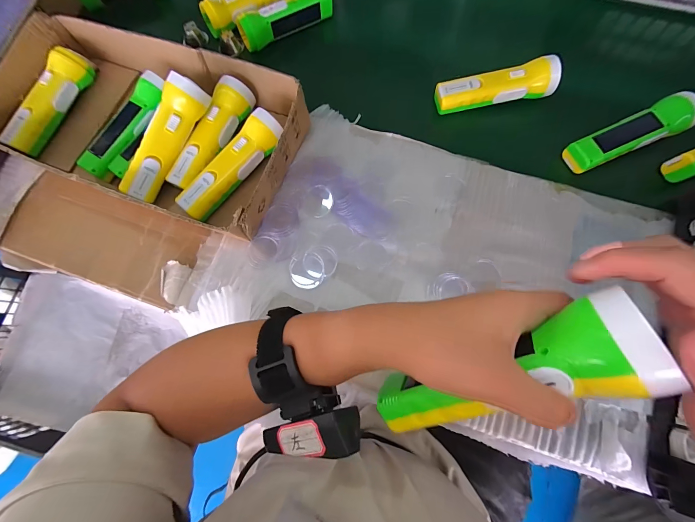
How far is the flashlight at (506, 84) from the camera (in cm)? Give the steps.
Opposite edges: (435, 104), (562, 72)
Physical size ≈ 19.0 cm
Apparent size = √((562 - 435)² + (104 - 72)²) = 131 px
Focal length ≈ 300 px
Depth = focal length · physical size / apparent size = 300 · 19.0 / 131 = 43.5 cm
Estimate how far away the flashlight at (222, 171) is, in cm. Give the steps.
Opposite edges: (275, 118), (188, 215)
Physical size ≈ 17.4 cm
Apparent size = √((275 - 188)² + (215 - 118)²) = 130 px
Depth = focal length · physical size / apparent size = 300 · 17.4 / 130 = 40.2 cm
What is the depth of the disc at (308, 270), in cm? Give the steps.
Opposite edges: (308, 251), (308, 289)
Physical size ≈ 4.9 cm
Apparent size = 289 - 251 = 38 px
Depth = focal length · physical size / apparent size = 300 · 4.9 / 38 = 38.7 cm
